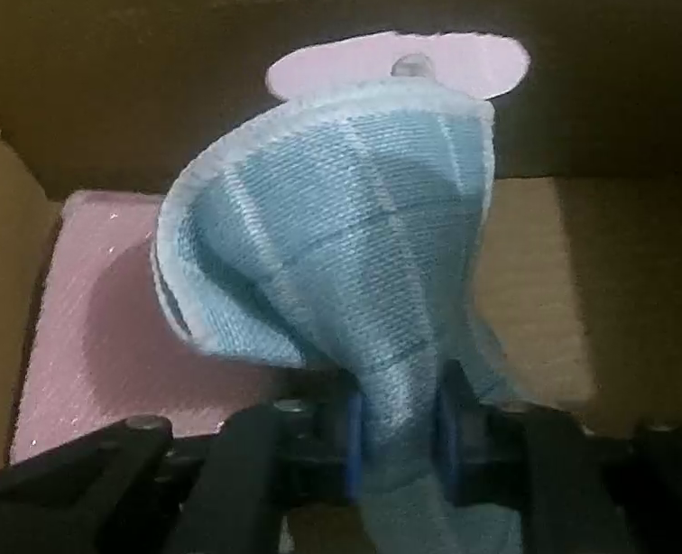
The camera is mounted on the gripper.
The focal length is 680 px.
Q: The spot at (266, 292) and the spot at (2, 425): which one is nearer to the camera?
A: the spot at (266, 292)
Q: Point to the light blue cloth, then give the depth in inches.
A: (338, 235), 4.4 inches
